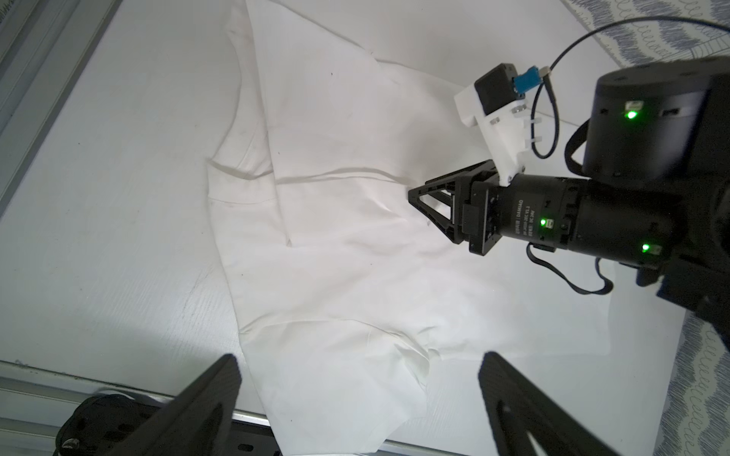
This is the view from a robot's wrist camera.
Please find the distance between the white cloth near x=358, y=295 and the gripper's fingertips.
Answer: approximately 22.9 cm
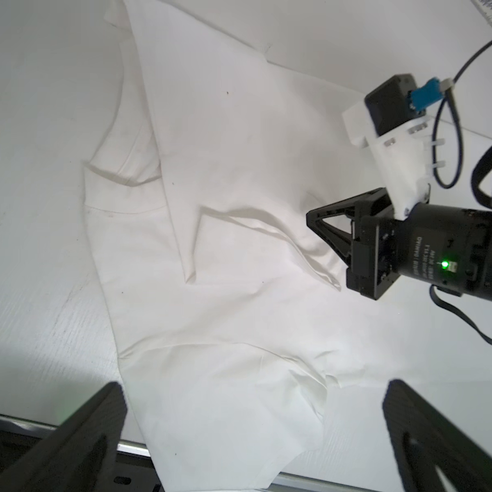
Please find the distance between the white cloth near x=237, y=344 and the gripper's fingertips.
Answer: approximately 22.4 cm
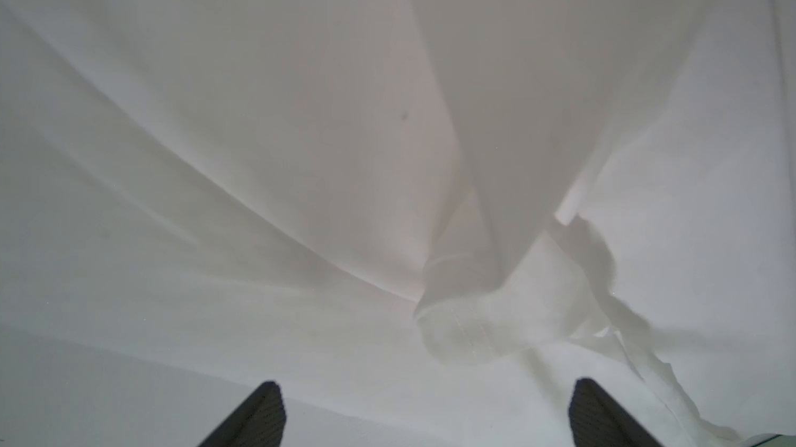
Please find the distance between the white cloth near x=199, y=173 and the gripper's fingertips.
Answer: approximately 9.2 cm
